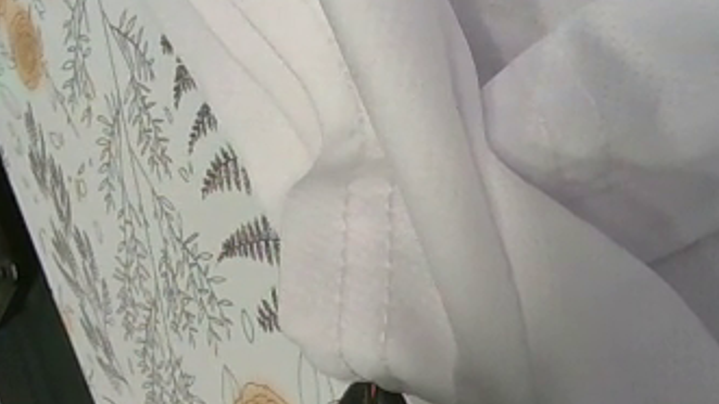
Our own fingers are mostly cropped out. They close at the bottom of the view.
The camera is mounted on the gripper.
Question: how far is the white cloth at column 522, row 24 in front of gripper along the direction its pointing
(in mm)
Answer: 36

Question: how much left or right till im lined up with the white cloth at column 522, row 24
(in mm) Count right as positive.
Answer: 23

